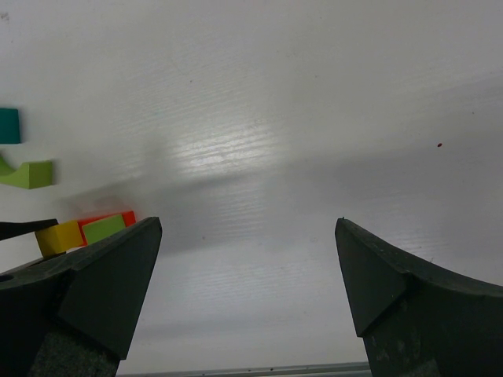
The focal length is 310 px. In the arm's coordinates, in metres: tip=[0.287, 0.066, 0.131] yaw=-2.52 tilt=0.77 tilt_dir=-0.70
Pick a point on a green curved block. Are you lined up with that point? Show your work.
Green curved block: pixel (32, 174)
Where the gripper would land if lowered straight down: (285, 190)
Error right in the image ≈ -0.237 m
Error up in the image ≈ 0.010 m
Image right, in the arm's axes = (cos(yaw), sin(yaw)) = (cos(-2.52), sin(-2.52)) = (-0.813, -0.582)
Image up, in the arm's axes = (-sin(yaw), cos(yaw)) = (0.582, -0.813)
Move = error right × image right + error up × image up = -0.237 × (-0.813, -0.582) + 0.010 × (0.582, -0.813) = (0.199, 0.130) m
New position = tip + move = (0.287, 0.066) + (0.199, 0.130) = (0.486, 0.196) m
Length of the move = √(0.199² + 0.130²) = 0.238 m
Lined up (within 0.02 m)? 0.238 ≥ 0.02, so no
